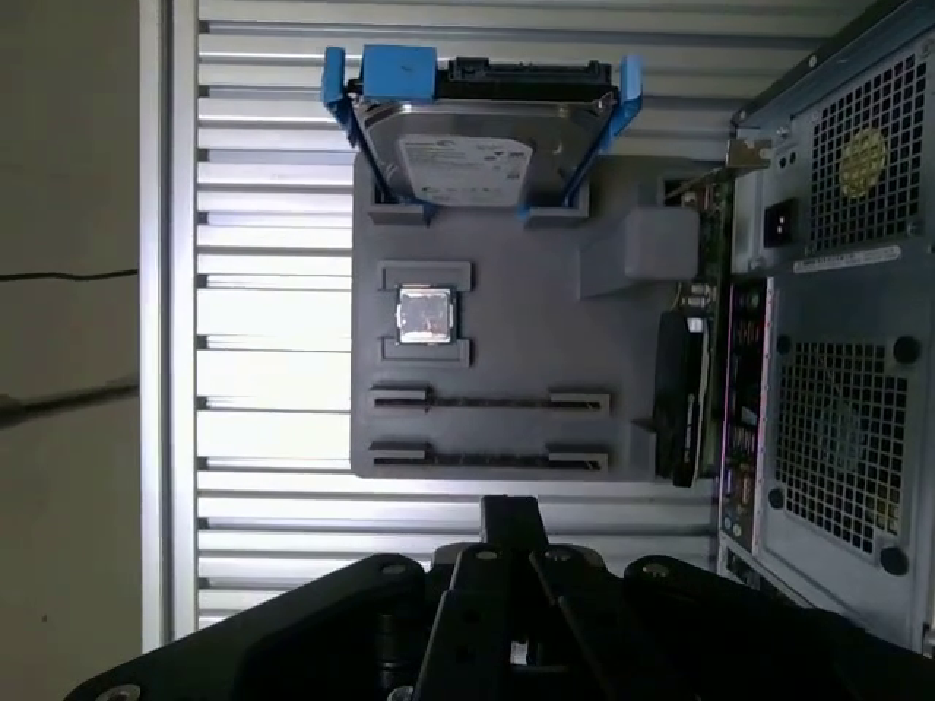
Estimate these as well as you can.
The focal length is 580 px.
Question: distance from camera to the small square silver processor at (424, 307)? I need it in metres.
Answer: 0.347

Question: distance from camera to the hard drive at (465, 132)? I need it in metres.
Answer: 0.233

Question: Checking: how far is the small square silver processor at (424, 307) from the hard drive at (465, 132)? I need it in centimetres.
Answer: 13.2

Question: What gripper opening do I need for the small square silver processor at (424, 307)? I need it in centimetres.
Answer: 3.4

